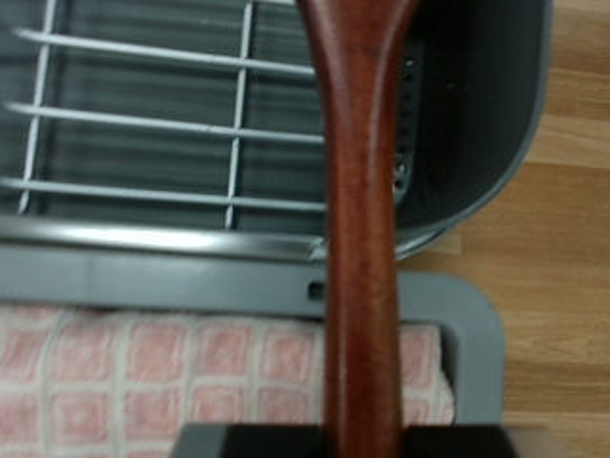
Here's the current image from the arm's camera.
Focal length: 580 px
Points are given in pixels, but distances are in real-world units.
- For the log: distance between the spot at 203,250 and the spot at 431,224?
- about 7.2 cm
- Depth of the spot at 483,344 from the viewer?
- about 19.3 cm
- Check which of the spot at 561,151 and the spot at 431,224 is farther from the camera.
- the spot at 561,151
